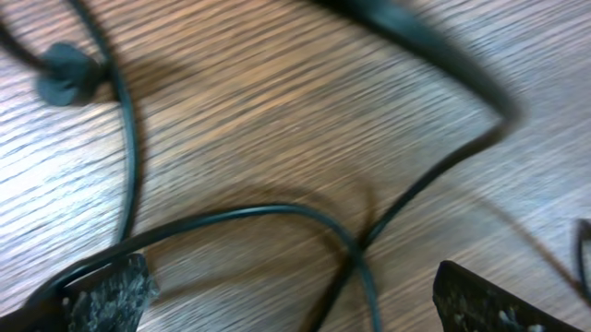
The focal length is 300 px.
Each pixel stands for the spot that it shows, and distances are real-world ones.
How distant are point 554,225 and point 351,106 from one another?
100 mm

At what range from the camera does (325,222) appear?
0.348 ft

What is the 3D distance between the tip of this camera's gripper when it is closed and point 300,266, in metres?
0.012

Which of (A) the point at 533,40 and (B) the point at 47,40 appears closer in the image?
(B) the point at 47,40

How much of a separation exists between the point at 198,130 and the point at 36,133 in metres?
0.047

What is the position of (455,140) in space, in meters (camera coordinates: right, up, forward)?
(0.060, 0.010, 0.111)

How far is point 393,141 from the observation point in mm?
107

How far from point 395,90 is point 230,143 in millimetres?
60

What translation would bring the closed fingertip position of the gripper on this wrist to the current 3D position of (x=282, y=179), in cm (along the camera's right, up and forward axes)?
(-0.4, 2.9, 0.7)

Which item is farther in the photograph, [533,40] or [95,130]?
[533,40]

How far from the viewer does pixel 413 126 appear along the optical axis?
0.108 m

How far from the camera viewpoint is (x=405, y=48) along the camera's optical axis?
0.344 ft

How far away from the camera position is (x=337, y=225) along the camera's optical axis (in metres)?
0.107

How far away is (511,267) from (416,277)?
0.042 meters

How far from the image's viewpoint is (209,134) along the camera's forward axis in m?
0.097

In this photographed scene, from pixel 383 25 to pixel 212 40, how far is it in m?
0.058

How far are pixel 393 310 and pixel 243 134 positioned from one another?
0.285 ft

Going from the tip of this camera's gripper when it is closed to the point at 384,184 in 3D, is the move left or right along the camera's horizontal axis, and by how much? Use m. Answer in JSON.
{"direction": "right", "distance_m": 0.033}

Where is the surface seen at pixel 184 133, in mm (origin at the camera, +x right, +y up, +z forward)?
(-36, 11, 96)

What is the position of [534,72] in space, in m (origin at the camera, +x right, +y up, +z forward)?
(0.091, 0.036, 0.114)

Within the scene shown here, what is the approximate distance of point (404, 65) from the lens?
0.105 meters

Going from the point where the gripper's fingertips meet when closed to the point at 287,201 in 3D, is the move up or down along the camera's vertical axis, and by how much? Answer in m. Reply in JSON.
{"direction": "up", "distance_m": 0.022}

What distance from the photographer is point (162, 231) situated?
3.86 inches

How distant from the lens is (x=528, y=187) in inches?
4.65
